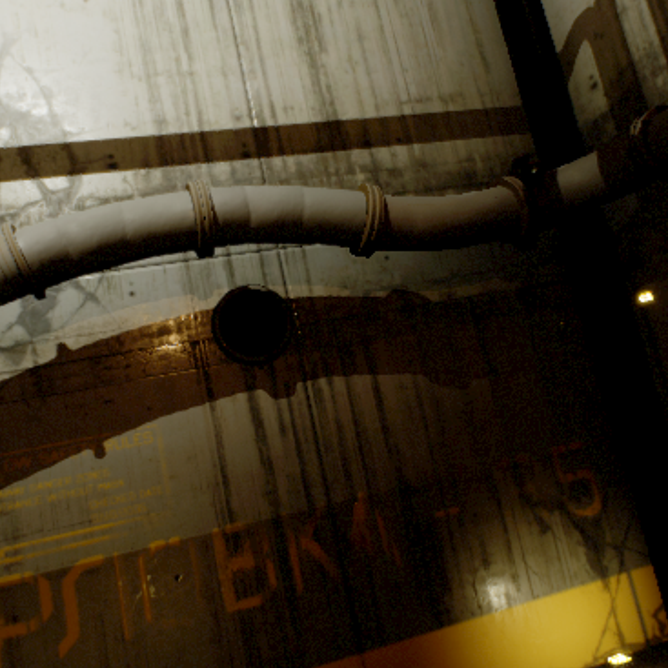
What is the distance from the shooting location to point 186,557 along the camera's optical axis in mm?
5324

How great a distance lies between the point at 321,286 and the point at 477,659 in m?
4.04

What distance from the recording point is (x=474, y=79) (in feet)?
23.7

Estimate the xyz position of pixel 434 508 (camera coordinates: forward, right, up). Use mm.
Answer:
(6081, 994, -1786)

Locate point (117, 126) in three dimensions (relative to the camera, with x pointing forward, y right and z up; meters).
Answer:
(5.87, -2.27, 2.16)

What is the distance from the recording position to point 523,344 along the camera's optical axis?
672 cm

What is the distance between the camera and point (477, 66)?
7.26m

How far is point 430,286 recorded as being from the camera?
21.4 ft

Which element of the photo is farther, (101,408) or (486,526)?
(486,526)

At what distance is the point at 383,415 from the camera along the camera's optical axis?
611 centimetres

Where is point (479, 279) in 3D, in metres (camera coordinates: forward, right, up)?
(6.72, 1.61, 0.62)

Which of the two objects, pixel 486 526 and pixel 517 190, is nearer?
pixel 517 190

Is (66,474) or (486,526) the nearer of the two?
(66,474)

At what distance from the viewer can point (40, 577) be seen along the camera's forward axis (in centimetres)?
496

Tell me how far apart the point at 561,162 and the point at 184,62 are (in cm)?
451

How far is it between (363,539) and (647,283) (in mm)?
3954

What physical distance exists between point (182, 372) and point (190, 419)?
18.4 inches

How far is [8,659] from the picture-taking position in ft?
15.7

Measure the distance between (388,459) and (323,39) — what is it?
15.8ft

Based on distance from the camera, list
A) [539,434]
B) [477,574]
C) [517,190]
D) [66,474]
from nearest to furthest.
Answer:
[66,474] < [517,190] < [477,574] < [539,434]

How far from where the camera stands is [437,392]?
6326 mm

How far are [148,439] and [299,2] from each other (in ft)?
17.1

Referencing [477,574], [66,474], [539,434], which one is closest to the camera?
[66,474]
